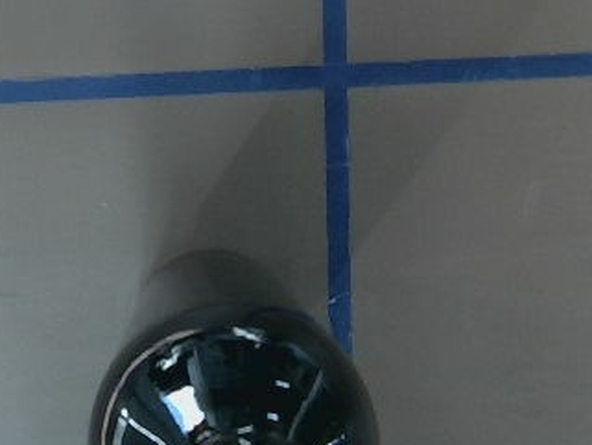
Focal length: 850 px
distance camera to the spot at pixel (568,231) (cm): 38.3
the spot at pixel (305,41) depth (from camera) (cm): 36.2
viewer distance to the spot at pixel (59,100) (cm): 35.0
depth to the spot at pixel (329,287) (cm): 37.0
